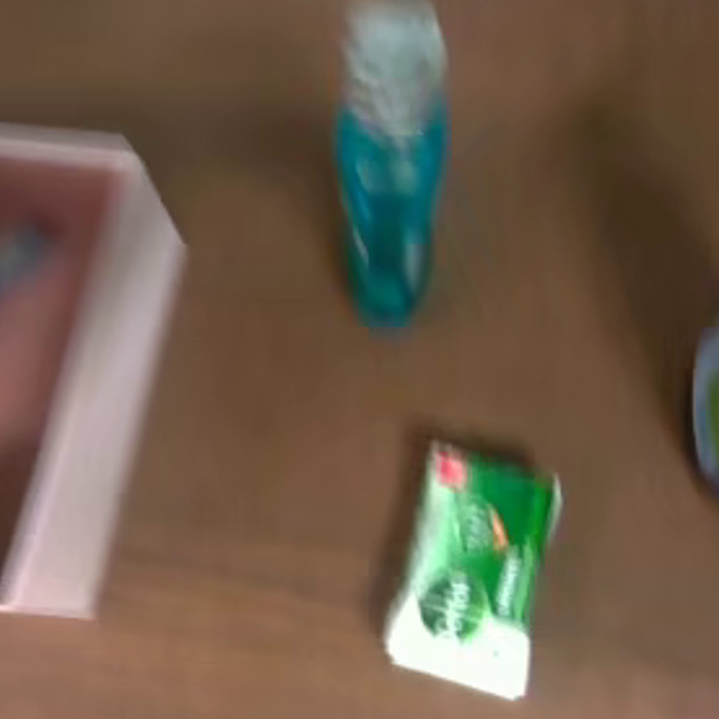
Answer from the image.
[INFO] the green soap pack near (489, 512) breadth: 0.050 meters
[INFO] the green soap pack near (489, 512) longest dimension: 0.088 meters
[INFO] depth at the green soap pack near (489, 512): 0.347 meters
